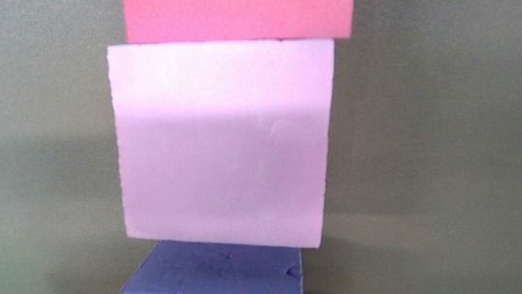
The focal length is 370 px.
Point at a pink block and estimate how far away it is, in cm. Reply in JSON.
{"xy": [176, 2], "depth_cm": 9.5}
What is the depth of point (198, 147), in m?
0.105
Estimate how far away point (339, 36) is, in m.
0.094
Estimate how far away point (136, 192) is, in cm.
11.4
